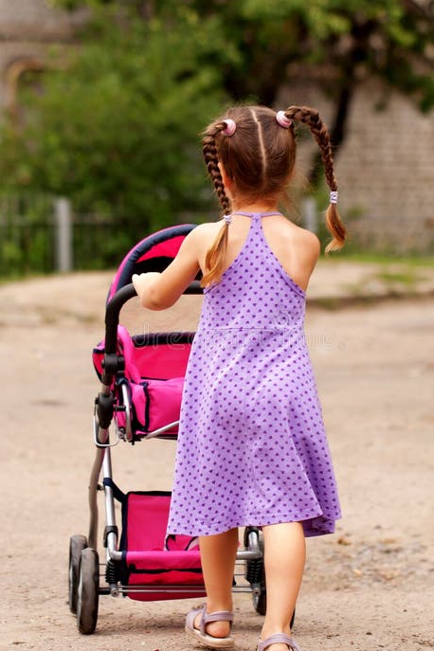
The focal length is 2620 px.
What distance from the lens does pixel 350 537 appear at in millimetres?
10622

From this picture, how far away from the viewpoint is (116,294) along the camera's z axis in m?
7.69

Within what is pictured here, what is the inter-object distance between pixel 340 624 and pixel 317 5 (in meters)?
27.5

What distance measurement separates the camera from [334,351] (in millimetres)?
21720

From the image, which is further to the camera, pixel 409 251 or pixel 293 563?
pixel 409 251

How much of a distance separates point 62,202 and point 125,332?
954 inches

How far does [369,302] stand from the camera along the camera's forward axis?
1161 inches

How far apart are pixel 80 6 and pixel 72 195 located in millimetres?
9158

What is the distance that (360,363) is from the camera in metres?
20.3

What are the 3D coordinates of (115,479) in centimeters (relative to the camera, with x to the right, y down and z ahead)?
(-48, 72, 1225)

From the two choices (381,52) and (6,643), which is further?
(381,52)

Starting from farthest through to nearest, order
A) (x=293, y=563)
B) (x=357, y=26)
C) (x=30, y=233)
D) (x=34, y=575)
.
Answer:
(x=357, y=26)
(x=30, y=233)
(x=34, y=575)
(x=293, y=563)

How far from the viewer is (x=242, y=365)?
7.08 meters

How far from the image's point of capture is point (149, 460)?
13146 millimetres

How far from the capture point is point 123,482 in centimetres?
1211

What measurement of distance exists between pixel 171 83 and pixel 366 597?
25.3 metres

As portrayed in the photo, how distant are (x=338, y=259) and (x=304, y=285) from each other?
27.8 meters

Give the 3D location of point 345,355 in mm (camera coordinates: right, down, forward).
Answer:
(1042, 246, 21218)

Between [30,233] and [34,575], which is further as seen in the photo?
[30,233]

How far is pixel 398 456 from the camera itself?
1327 centimetres

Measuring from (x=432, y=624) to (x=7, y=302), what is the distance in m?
18.3

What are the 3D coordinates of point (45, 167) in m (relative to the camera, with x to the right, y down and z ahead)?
(-2.17, -1.99, 32.97)

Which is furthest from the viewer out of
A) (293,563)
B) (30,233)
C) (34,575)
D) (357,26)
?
(357,26)
